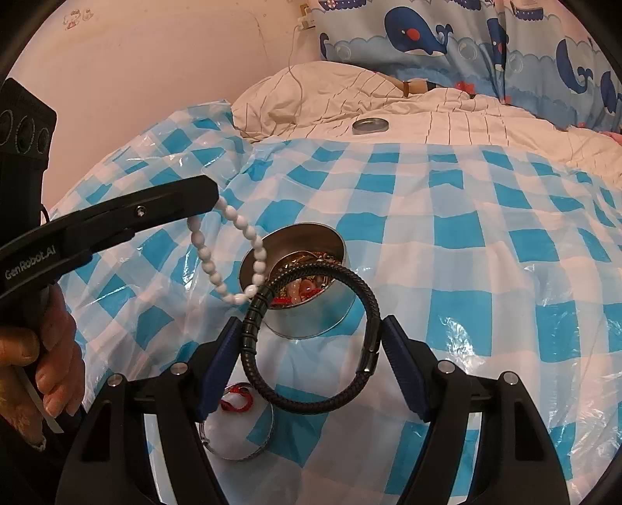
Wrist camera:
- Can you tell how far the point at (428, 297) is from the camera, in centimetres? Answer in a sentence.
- The range from the camera to the point at (428, 297) is 18.0 cm.
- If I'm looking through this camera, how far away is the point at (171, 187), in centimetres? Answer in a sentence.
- The z-distance from the camera to the point at (171, 187) is 9.4 cm.
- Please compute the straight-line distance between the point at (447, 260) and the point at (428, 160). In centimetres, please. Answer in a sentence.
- The distance separating the point at (447, 260) and the point at (428, 160) is roughly 25.3 cm.
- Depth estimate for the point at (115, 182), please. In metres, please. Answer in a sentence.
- The range from the camera to the point at (115, 182) is 0.317 m.
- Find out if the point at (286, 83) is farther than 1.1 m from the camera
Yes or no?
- No
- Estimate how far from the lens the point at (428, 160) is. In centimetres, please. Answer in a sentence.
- In this image, the depth of the point at (428, 160) is roughly 36.2 cm.
